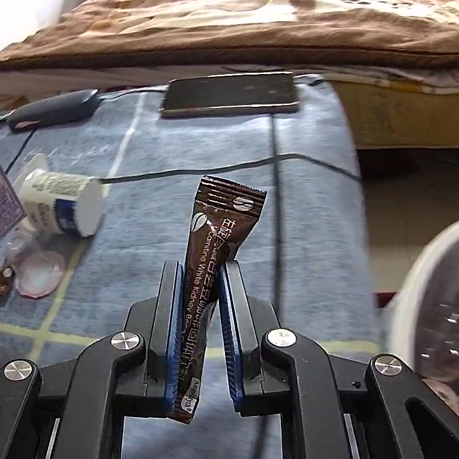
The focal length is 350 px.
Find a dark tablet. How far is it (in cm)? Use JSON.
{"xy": [232, 94], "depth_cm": 39.2}
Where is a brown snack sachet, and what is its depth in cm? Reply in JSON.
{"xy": [215, 264], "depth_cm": 11.9}
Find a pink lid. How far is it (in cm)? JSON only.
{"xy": [42, 273], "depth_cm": 25.5}
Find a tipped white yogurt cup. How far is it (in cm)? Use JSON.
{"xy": [62, 201], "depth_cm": 25.0}
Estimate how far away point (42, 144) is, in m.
0.406
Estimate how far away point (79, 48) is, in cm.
74.3
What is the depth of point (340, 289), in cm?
19.4
